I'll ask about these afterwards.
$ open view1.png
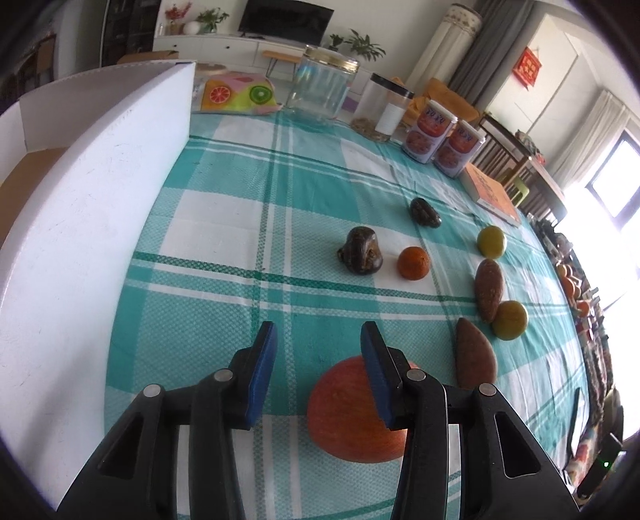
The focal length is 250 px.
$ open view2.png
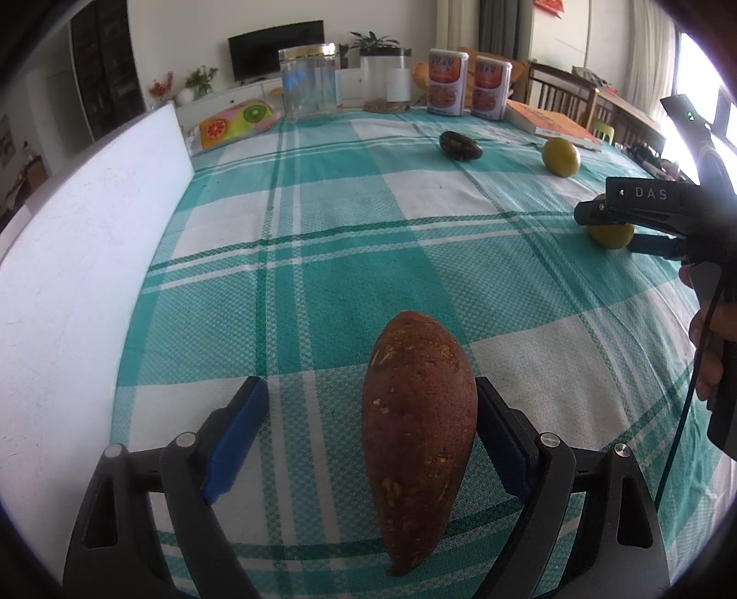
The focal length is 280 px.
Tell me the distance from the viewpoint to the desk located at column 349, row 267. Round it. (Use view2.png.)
0.16 metres
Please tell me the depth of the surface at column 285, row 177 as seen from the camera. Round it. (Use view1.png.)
0.25 metres
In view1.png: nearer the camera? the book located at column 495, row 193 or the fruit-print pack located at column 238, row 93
The fruit-print pack
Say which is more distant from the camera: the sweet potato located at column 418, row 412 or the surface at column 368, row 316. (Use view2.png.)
The surface at column 368, row 316
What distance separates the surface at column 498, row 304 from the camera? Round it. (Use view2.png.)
0.14 metres
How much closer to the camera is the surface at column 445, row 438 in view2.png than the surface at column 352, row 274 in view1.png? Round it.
0.13 metres
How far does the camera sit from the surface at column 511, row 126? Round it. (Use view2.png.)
0.38 metres
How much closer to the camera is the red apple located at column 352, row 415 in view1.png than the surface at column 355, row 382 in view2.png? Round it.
0.03 metres
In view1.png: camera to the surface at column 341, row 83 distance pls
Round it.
0.30 metres
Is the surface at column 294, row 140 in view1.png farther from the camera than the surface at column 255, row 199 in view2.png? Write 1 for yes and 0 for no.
1
